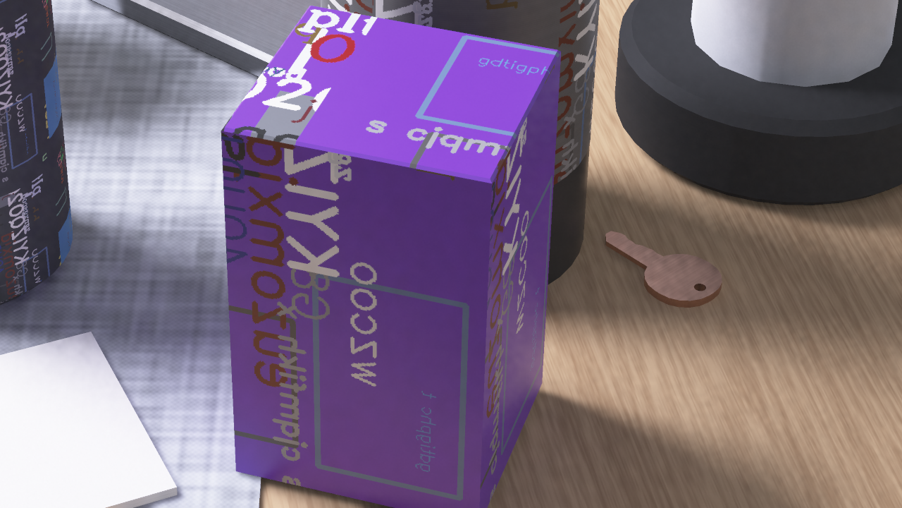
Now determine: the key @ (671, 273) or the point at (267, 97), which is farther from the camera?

key @ (671, 273)

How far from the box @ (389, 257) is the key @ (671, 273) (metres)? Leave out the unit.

0.171

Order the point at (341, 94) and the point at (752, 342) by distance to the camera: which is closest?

point at (341, 94)

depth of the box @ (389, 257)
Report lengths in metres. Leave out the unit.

0.632

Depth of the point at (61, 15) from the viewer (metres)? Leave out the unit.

0.903

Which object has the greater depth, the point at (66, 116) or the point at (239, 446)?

point at (66, 116)

